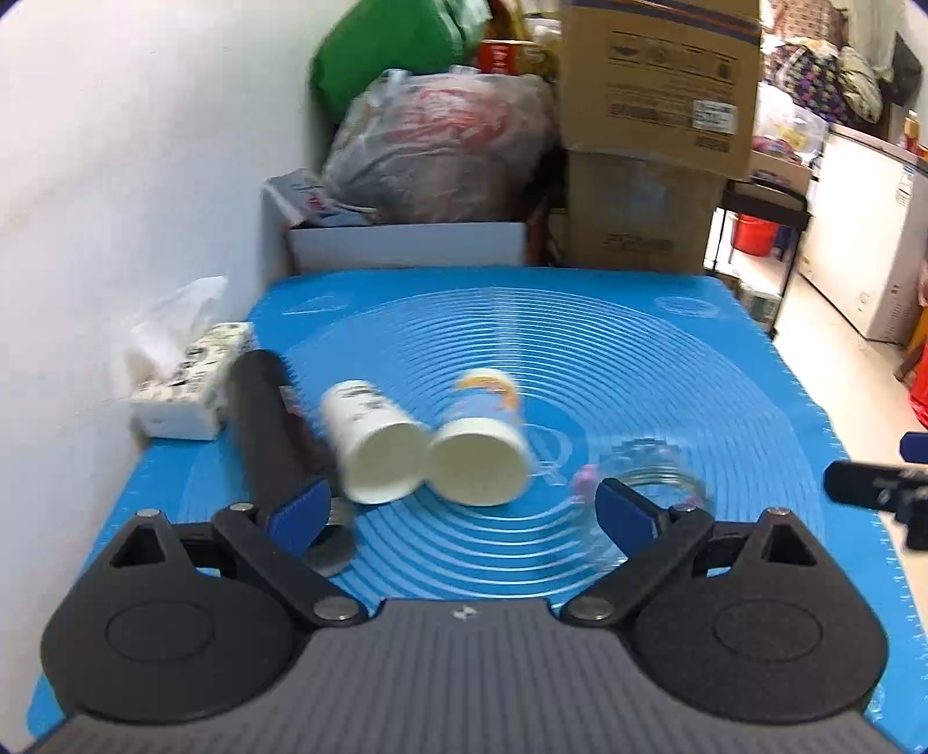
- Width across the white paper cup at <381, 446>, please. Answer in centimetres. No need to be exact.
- 6 centimetres.
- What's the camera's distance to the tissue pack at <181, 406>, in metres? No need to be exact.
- 0.33 metres.
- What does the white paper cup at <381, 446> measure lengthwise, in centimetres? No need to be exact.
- 9 centimetres.
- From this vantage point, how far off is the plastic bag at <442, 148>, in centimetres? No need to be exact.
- 59 centimetres.
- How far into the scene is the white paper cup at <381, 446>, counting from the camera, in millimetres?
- 281 millimetres.
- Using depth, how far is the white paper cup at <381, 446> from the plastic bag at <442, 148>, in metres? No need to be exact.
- 0.50 metres.
